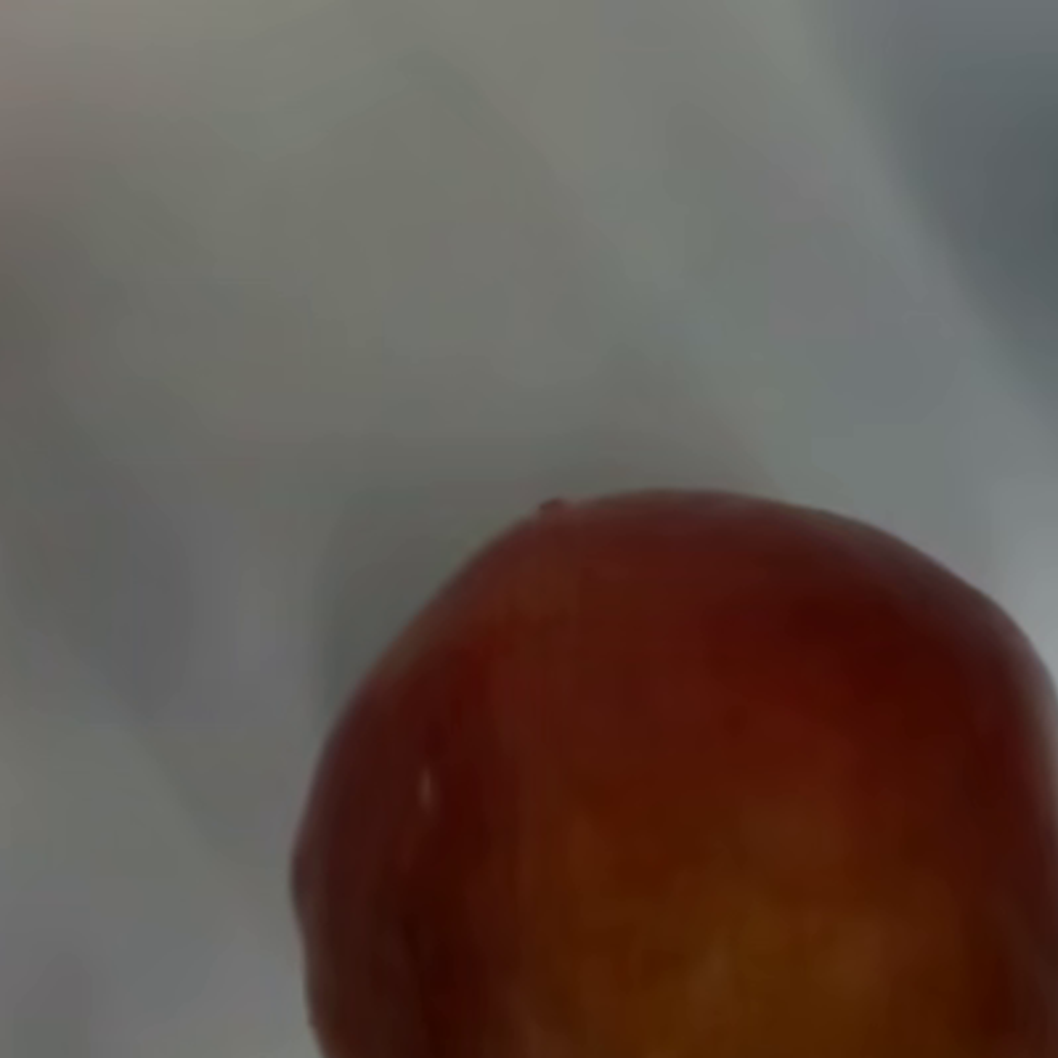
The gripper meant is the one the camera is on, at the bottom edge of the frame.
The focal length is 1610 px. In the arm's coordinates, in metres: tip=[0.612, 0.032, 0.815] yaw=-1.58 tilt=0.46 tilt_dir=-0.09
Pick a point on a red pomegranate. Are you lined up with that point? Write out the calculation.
Red pomegranate: pixel (706, 873)
Spot straight below the gripper: (638, 1040)
Gap right in the image ≈ 0.003 m
Gap up in the image ≈ 0.013 m
Image right, in the arm's axes = (cos(yaw), sin(yaw)) = (cos(-1.58), sin(-1.58)) = (-0.009, -1.000)
Image up, in the arm's axes = (-sin(yaw), cos(yaw)) = (1.000, -0.009)
Move = gap right × image right + gap up × image up = 0.003 × (-0.009, -1.000) + 0.013 × (1.000, -0.009) = (0.013, -0.003) m
Target = tip + move = (0.612, 0.032) + (0.013, -0.003) = (0.625, 0.029) m
Distance to move = √(0.013² + (-0.003)²) = 0.013 m
Lined up (within 0.02 m)? 0.013 < 0.02, so yes
